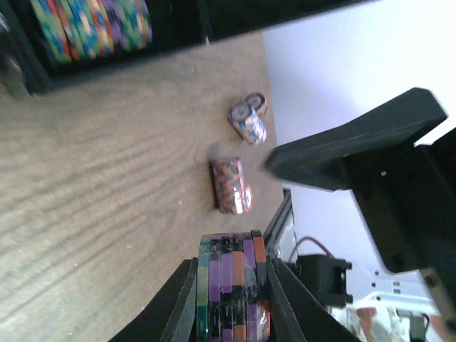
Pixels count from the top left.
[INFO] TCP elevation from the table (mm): 141
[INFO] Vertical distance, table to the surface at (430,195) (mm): 213
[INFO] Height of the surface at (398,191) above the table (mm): 200
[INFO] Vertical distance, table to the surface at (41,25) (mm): 40
